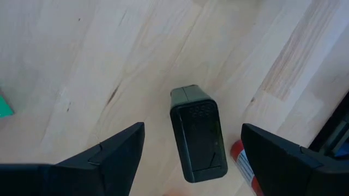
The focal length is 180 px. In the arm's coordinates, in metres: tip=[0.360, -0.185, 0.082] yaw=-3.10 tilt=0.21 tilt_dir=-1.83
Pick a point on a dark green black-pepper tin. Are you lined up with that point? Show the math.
Dark green black-pepper tin: at (198, 135)
Spot straight below the gripper: (191, 128)
Gap right in the image ~ 0.005 m
Gap up in the image ~ -0.005 m
Image right, in the arm's axes = (cos(yaw), sin(yaw)) = (cos(-3.10), sin(-3.10)) = (-0.999, -0.042)
Image up, in the arm's axes = (-sin(yaw), cos(yaw)) = (0.042, -0.999)
Move = gap right * image right + gap up * image up = 0.005 * (-0.999, -0.042) + (-0.005) * (0.042, -0.999) = (-0.005, 0.005) m
Goal = tip + move = (0.360, -0.185) + (-0.005, 0.005) = (0.355, -0.180) m
Length of the move = sqrt((-0.005)**2 + 0.005**2) = 0.007 m
Lined up (within 0.02 m)? 0.007 < 0.02, so yes
